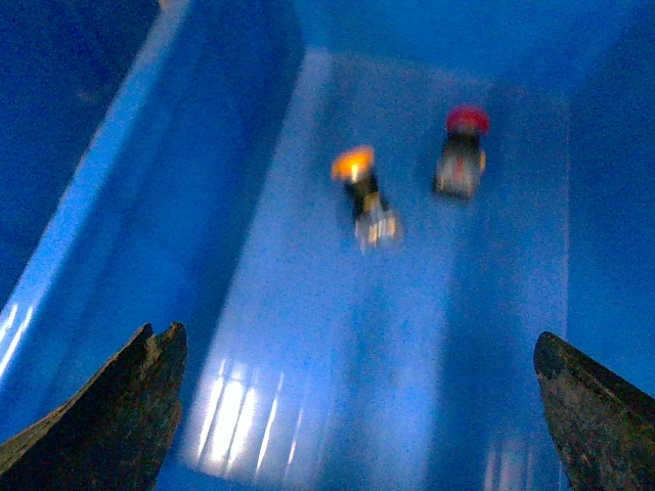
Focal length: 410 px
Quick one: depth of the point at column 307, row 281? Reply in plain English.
The distance from the camera to the point at column 307, row 281 is 34.6 cm.
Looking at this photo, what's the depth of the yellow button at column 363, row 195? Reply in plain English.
Looking through the camera, the yellow button at column 363, row 195 is about 34.6 cm away.
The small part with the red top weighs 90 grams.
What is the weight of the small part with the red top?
The small part with the red top weighs 90 grams.
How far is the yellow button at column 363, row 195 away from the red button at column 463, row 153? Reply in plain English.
The straight-line distance between the yellow button at column 363, row 195 and the red button at column 463, row 153 is 9.7 cm.
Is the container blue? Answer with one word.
Yes
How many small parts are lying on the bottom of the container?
Two small parts
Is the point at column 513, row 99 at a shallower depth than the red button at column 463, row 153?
No
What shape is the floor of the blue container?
The floor of the container is roughly rectangular.
